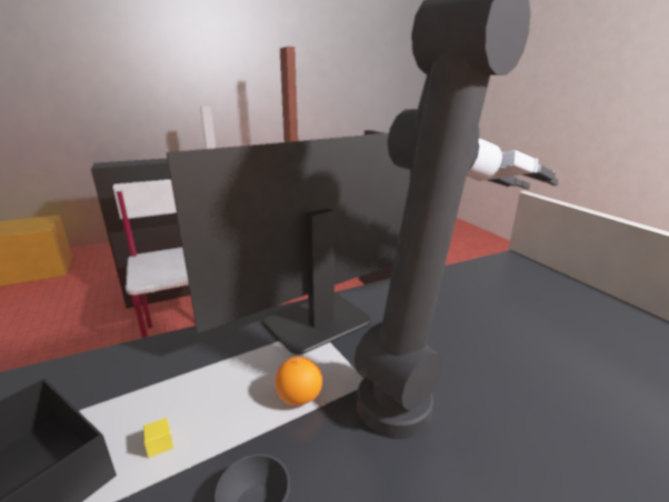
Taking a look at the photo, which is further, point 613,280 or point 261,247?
point 613,280

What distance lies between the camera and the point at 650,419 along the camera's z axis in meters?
0.648

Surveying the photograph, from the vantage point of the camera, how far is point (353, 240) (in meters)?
0.886

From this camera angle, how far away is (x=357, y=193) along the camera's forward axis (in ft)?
2.770

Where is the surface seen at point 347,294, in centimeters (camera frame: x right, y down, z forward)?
(3.4, 11.9, 102.7)

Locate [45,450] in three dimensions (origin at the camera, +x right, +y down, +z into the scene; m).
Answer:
(-0.444, 0.306, 0.593)

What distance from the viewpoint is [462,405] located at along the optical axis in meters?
0.676

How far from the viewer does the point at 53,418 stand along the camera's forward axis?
647 mm

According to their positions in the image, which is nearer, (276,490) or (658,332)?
(276,490)

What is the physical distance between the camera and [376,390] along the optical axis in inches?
25.11

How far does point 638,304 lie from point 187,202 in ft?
3.635

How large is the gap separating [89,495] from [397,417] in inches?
17.70

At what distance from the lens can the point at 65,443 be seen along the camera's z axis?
1.979 ft

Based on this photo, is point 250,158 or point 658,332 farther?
point 658,332

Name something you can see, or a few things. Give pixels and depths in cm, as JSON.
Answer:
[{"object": "bowl", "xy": [253, 487], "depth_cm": 53.8}, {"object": "cube", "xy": [158, 437], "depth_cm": 57.7}, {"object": "monitor", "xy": [287, 231], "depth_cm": 76.9}]

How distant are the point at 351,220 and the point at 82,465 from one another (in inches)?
24.48

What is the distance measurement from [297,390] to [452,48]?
1.807ft

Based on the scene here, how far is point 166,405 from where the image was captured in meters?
0.676
